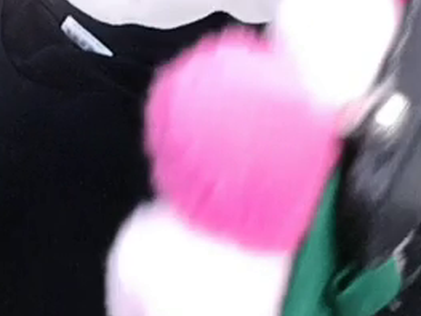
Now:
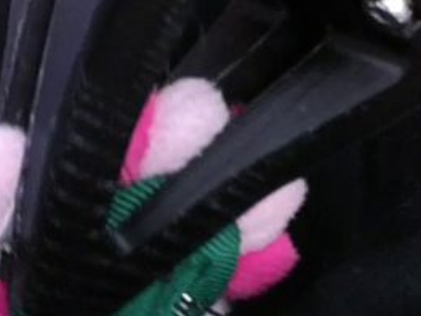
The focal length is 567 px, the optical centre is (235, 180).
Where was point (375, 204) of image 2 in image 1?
hidden
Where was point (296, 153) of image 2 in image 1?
moved
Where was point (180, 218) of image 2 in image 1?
moved
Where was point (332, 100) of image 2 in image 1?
moved
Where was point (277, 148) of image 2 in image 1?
moved
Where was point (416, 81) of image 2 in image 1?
on the gripper
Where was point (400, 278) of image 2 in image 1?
out of view
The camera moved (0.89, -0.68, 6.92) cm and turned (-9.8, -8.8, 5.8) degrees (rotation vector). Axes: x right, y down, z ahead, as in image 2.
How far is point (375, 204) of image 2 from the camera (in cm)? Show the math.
Same point in image 1: hidden, so can't triangulate
Depth ~ 14.5 cm
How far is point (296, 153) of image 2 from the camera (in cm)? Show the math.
Same point in image 1: it moved, so can't triangulate
Depth ~ 7.7 cm
